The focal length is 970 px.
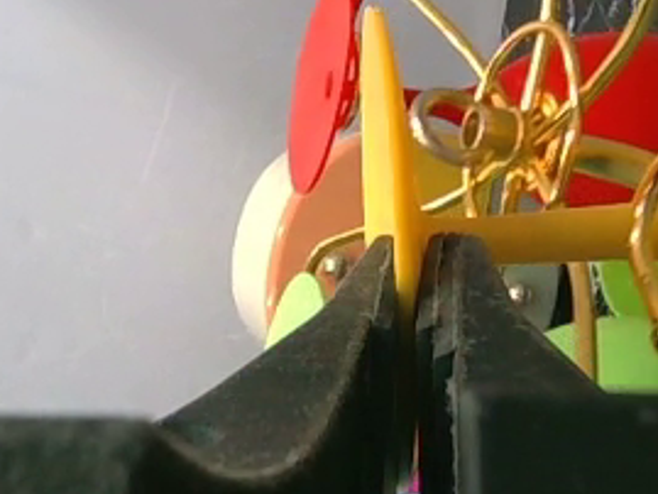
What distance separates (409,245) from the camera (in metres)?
0.134

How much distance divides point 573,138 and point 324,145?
12.3 centimetres

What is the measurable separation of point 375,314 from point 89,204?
0.866 meters

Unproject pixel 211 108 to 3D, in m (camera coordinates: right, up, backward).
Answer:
(-0.113, 0.137, -0.964)

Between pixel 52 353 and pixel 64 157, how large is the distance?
7.10 inches

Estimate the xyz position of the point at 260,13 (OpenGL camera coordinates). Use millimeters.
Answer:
(-68, 235, -969)

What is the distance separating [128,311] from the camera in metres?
0.961

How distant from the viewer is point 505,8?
1012mm

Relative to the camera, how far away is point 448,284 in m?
0.116

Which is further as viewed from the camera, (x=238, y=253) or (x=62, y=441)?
(x=238, y=253)

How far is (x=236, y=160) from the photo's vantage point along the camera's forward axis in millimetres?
976

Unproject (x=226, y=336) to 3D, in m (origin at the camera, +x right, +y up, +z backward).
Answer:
(-0.098, -0.085, -0.988)

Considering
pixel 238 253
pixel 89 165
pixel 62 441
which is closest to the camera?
pixel 62 441

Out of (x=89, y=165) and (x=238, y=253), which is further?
(x=89, y=165)

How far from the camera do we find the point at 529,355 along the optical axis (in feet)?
0.300

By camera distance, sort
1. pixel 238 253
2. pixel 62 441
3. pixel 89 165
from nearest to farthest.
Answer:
pixel 62 441 < pixel 238 253 < pixel 89 165

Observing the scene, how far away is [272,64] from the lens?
3.207 feet

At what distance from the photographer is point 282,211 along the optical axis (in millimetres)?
728

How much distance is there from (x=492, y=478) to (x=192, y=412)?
48mm

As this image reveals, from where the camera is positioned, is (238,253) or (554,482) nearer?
(554,482)

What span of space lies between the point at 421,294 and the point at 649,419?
3.96 inches

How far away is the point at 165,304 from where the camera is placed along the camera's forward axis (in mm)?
969

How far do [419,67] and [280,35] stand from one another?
15.3 cm
